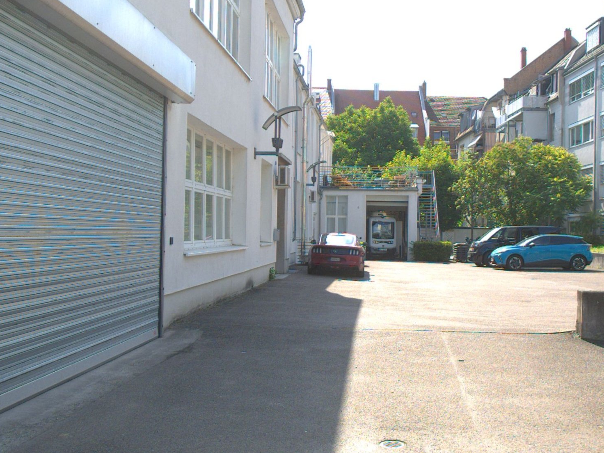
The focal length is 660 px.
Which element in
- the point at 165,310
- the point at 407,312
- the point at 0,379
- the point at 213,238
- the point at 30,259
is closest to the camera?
the point at 0,379

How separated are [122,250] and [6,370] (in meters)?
2.50

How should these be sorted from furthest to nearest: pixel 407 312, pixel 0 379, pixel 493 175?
pixel 493 175 → pixel 407 312 → pixel 0 379

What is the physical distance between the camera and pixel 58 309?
6.32 metres

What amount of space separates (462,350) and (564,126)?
147 feet

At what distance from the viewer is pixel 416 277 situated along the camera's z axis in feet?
72.2

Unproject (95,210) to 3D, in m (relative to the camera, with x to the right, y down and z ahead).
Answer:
(-2.20, -0.17, 7.13)

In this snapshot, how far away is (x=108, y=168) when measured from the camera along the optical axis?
7.27 meters

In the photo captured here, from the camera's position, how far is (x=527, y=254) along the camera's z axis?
93.3 feet

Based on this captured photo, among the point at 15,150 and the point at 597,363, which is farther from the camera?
the point at 597,363

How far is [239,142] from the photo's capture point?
14218 mm

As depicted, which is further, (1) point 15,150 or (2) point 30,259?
(2) point 30,259

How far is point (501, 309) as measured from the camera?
1259 centimetres

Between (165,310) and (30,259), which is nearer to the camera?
(30,259)

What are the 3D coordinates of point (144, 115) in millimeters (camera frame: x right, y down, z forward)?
(-2011, -1346, 8485)

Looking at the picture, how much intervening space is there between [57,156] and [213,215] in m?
7.38

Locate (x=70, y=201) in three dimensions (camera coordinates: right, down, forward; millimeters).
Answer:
(-2262, -238, 6544)

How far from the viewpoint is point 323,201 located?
38.6 metres

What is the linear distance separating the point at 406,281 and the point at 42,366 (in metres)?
15.8

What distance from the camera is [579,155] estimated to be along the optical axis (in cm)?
4578

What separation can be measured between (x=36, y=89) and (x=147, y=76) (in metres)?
2.39

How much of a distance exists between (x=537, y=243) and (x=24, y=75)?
26099mm

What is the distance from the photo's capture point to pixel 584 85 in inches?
1788
